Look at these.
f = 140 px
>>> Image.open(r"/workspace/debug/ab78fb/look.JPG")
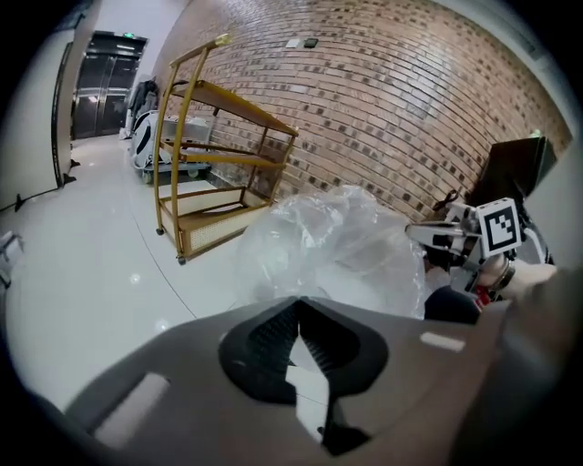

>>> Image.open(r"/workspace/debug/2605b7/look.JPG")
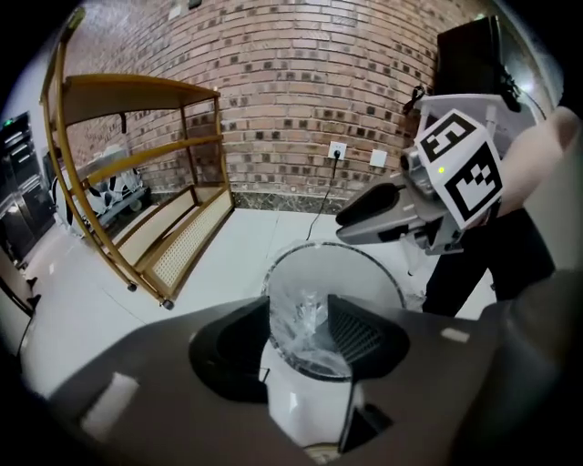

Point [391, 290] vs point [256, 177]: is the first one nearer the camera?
Yes.
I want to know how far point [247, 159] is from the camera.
Maybe 0.700 m.
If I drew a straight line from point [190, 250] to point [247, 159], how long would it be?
The distance is about 0.553 m.
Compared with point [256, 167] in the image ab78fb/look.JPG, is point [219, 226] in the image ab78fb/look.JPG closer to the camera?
Yes.
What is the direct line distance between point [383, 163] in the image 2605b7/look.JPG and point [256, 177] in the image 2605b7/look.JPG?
0.741 m or so.
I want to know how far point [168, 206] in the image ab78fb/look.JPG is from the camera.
It's about 0.541 m away.
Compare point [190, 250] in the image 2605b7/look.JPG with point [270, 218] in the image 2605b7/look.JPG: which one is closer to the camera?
Point [190, 250] in the image 2605b7/look.JPG.
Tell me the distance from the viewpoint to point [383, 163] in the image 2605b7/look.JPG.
Close to 0.657 m.
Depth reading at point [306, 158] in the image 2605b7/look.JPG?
It's 0.688 m away.
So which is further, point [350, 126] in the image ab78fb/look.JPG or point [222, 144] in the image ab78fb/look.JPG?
Farther: point [222, 144] in the image ab78fb/look.JPG
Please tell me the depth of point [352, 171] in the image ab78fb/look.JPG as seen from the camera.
It's roughly 0.735 m from the lens.
